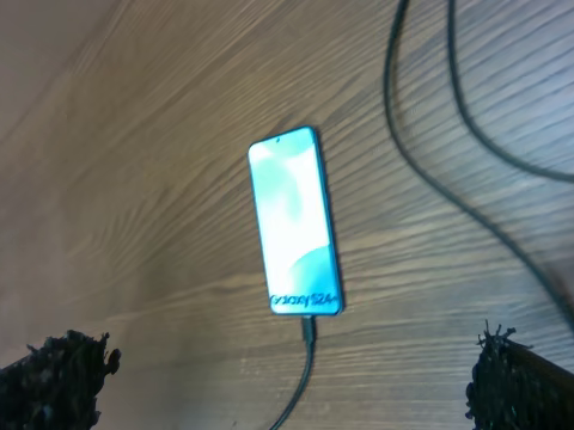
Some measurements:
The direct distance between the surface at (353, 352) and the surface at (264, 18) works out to 30.5 cm.
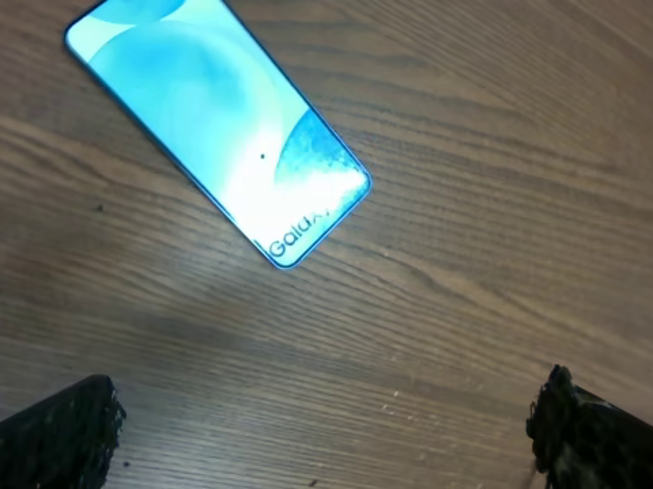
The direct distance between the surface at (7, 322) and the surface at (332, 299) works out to 16.1 cm.
